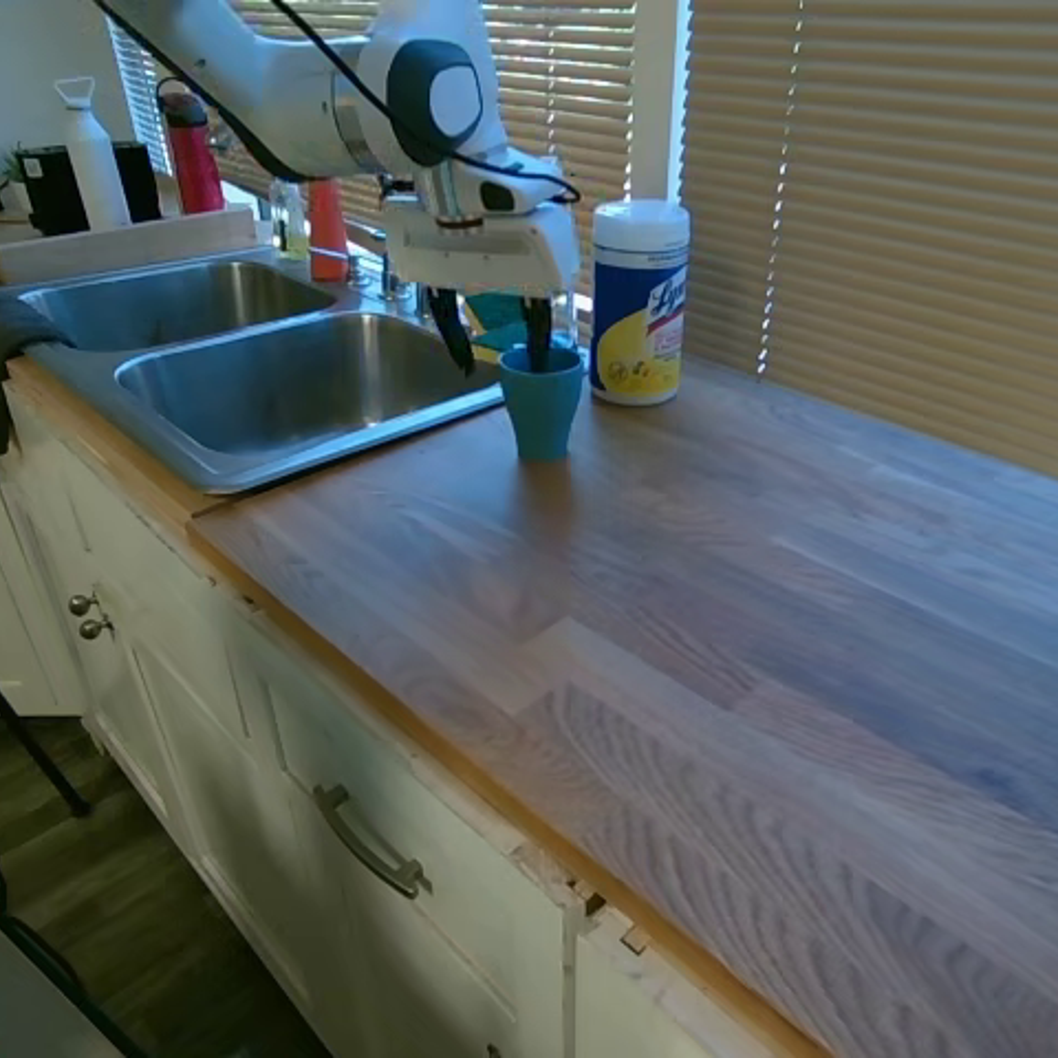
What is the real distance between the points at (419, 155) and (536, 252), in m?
0.141
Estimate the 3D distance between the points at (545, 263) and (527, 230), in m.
0.031
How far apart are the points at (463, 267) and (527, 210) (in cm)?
10.8
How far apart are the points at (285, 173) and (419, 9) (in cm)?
15.9
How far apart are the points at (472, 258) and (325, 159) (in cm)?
16.5
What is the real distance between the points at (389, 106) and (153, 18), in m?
0.151
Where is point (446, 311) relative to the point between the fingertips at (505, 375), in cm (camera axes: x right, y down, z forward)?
-5.6, -5.8, -2.3
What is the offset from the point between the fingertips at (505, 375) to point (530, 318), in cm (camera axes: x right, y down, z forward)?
2.8, -3.9, -7.4
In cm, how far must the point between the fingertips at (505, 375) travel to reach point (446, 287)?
10.3
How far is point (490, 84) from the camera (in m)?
0.694
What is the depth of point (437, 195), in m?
0.727
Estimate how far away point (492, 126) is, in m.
0.711
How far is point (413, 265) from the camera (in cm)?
82.3
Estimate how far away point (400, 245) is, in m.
0.817
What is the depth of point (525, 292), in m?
0.772
